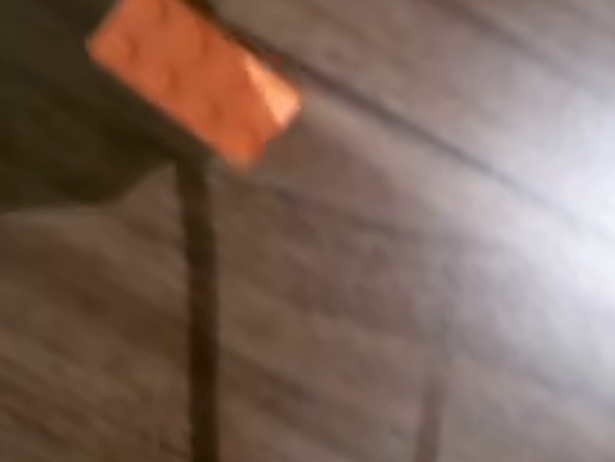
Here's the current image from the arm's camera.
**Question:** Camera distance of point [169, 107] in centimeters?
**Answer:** roughly 13.2 centimetres

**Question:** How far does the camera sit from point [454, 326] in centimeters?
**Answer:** roughly 15.5 centimetres

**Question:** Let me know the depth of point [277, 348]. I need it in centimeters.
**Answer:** roughly 15.7 centimetres

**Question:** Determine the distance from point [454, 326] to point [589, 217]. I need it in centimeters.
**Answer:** roughly 3.5 centimetres

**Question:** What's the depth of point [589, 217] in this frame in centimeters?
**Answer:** roughly 14.8 centimetres

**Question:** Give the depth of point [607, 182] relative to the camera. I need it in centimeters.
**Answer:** roughly 14.6 centimetres

